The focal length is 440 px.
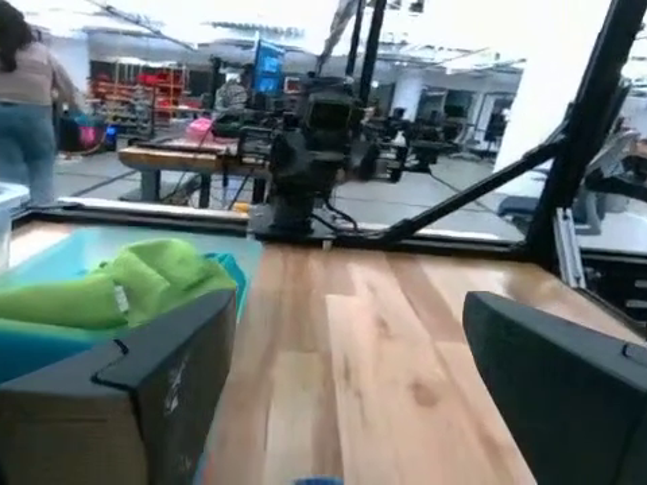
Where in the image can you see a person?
[4,93]

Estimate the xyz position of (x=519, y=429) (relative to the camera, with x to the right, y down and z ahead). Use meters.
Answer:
(0.038, 0.037, 0.086)

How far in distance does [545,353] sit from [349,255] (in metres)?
0.562

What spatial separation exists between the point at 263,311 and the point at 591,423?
39.7cm

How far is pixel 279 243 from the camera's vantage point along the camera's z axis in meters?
0.637

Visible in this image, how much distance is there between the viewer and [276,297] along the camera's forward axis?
48.3cm

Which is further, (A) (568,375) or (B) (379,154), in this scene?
(B) (379,154)

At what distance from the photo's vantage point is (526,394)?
83 mm

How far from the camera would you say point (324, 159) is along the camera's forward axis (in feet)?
1.646

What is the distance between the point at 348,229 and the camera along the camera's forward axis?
68.1 cm

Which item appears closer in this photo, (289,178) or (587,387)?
(587,387)

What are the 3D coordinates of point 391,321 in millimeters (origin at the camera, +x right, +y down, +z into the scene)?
(73, 86, 475)

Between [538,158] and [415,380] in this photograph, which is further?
[538,158]

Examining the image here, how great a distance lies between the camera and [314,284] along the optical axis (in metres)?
0.524

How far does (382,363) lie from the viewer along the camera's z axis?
15.62 inches

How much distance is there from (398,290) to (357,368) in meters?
0.190

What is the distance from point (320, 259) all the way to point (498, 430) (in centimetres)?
32.8

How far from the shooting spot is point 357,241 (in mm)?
665
